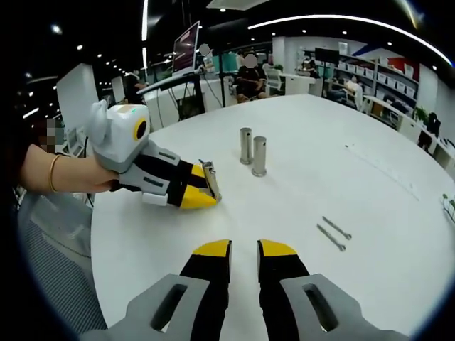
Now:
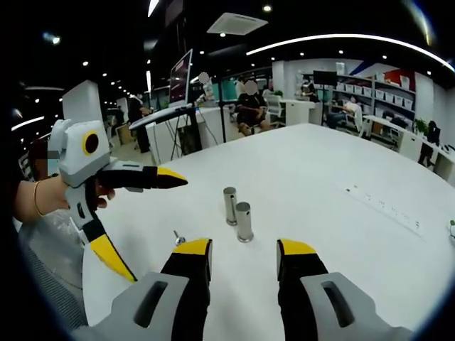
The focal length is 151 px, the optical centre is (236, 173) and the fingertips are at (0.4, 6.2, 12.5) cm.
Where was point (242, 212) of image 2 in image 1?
[259, 143]
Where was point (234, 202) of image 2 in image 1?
[250, 138]
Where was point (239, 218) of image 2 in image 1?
[255, 152]
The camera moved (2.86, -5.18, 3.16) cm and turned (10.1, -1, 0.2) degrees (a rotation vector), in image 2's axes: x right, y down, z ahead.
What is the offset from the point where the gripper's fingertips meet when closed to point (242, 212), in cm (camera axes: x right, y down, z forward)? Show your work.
Same point in image 1: (259, 143)
Lens distortion: small
With the camera's turn undone = (259, 143) rotated by (-10.1, 1, -0.2) degrees = (261, 170)
Shift in y = 170 - 212 = -42 px
Pixels from centre = 170 - 173 = -3 px
Depth = (focal length · move down - pixels from centre · move ahead) / shift = (151 · (-5.18) - (-3) · 3.16) / (-42) = (-782.18 - (-9.48)) / (-42) = -772.7 / (-42) = 18.4 cm
Right of the camera ≈ 0.6 cm
Down from the camera ≈ 4.9 cm
From the fingertips = (right, down, depth) - fingertips = (0.6, 4.9, 18.4) - (0.4, 6.2, 12.5) = (0.2, -1.3, 5.9) cm
Would the fingertips close on that exact spot? no
